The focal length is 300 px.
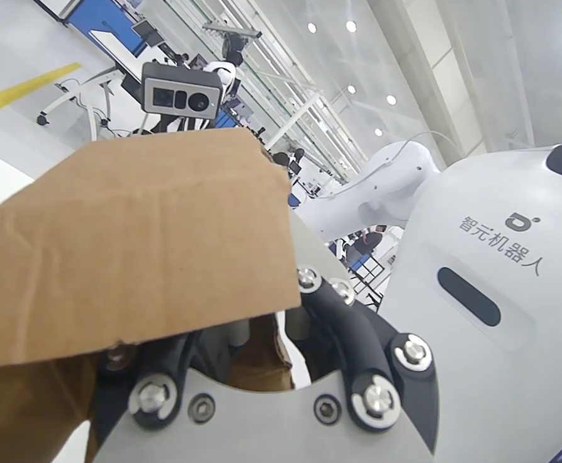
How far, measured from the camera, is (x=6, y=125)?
161.4 centimetres

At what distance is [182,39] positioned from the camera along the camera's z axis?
5.261m

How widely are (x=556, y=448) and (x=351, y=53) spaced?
6.221 meters

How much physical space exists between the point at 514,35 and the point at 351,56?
268.0 cm

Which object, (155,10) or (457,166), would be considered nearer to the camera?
(457,166)

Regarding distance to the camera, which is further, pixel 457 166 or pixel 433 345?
pixel 457 166

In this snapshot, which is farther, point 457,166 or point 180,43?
point 180,43

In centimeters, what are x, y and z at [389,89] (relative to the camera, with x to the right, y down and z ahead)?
(206.8, -269.4, 550.9)

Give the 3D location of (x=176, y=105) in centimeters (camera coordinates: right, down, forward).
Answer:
(-8.9, -10.8, 24.2)

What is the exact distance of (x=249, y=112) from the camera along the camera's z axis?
5.657 meters

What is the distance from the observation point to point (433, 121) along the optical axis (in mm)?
5547

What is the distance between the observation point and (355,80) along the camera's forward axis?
5.679 meters

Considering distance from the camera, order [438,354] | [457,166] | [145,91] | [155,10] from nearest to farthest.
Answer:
[145,91] < [438,354] < [457,166] < [155,10]

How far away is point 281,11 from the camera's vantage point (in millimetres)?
5147

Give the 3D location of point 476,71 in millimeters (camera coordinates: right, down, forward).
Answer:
(2896, -2352, 4230)

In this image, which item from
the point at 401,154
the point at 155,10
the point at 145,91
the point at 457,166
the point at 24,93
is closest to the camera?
the point at 145,91

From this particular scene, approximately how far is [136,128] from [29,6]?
8.886 feet

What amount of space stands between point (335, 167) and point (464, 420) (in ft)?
20.204

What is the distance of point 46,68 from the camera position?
2654 mm

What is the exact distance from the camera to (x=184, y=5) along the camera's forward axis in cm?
493.6

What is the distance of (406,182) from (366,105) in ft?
20.387

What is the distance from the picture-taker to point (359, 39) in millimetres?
4950

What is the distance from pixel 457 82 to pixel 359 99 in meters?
1.863
